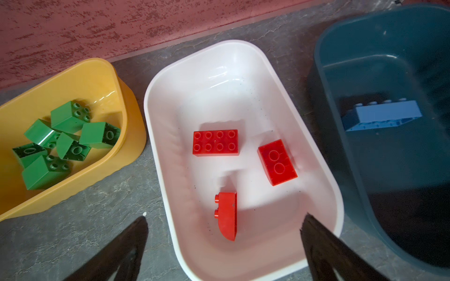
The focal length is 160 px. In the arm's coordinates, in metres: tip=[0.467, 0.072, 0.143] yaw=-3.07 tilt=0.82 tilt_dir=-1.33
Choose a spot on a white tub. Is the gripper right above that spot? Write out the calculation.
White tub: pixel (156, 101)
Going straight down, the gripper lands at: (235, 211)
Offset right in the image ~ -0.099 m
Offset up in the image ~ 0.128 m
Image right, in the arm's axes = (cos(yaw), sin(yaw)) = (cos(-3.07), sin(-3.07)) = (-0.997, -0.072)
Image up, in the arm's axes = (-sin(yaw), cos(yaw)) = (0.072, -0.997)
Move = offset right * image right + offset up * image up = -0.099 * (-0.997, -0.072) + 0.128 * (0.072, -0.997) = (0.108, -0.120) m
New position = tip + move = (0.467, 0.072) + (0.108, -0.120) = (0.575, -0.048) m
Distance to move = sqrt(0.108**2 + (-0.120)**2) = 0.161 m
Lined up (within 0.02 m)? 0.161 >= 0.02, so no
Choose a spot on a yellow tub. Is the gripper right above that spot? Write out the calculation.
Yellow tub: pixel (126, 150)
Going straight down, the gripper lands at: (235, 211)
Offset right in the image ~ -0.142 m
Offset up in the image ~ 0.070 m
Image right, in the arm's axes = (cos(yaw), sin(yaw)) = (cos(-3.07), sin(-3.07)) = (-0.997, -0.072)
Image up, in the arm's axes = (-sin(yaw), cos(yaw)) = (0.072, -0.997)
Move = offset right * image right + offset up * image up = -0.142 * (-0.997, -0.072) + 0.070 * (0.072, -0.997) = (0.147, -0.060) m
New position = tip + move = (0.467, 0.072) + (0.147, -0.060) = (0.614, 0.012) m
Distance to move = sqrt(0.147**2 + (-0.060)**2) = 0.159 m
Lined up (within 0.02 m)? 0.159 >= 0.02, so no
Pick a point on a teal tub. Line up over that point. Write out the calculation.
Teal tub: pixel (323, 73)
Going straight down, the gripper lands at: (235, 211)
Offset right in the image ~ 0.106 m
Offset up in the image ~ 0.135 m
Image right, in the arm's axes = (cos(yaw), sin(yaw)) = (cos(-3.07), sin(-3.07)) = (-0.997, -0.072)
Image up, in the arm's axes = (-sin(yaw), cos(yaw)) = (0.072, -0.997)
Move = offset right * image right + offset up * image up = 0.106 * (-0.997, -0.072) + 0.135 * (0.072, -0.997) = (-0.096, -0.142) m
New position = tip + move = (0.467, 0.072) + (-0.096, -0.142) = (0.371, -0.070) m
Distance to move = sqrt((-0.096)**2 + (-0.142)**2) = 0.171 m
Lined up before the move (within 0.02 m)? 0.171 >= 0.02, so no
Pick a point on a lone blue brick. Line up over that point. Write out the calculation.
Lone blue brick: pixel (382, 115)
Going straight down, the gripper lands at: (235, 211)
Offset right in the image ~ 0.174 m
Offset up in the image ~ 0.097 m
Image right, in the arm's axes = (cos(yaw), sin(yaw)) = (cos(-3.07), sin(-3.07)) = (-0.997, -0.072)
Image up, in the arm's axes = (-sin(yaw), cos(yaw)) = (0.072, -0.997)
Move = offset right * image right + offset up * image up = 0.174 * (-0.997, -0.072) + 0.097 * (0.072, -0.997) = (-0.166, -0.109) m
New position = tip + move = (0.467, 0.072) + (-0.166, -0.109) = (0.301, -0.037) m
Distance to move = sqrt((-0.166)**2 + (-0.109)**2) = 0.199 m
Lined up before the move (within 0.02 m)? 0.199 >= 0.02, so no
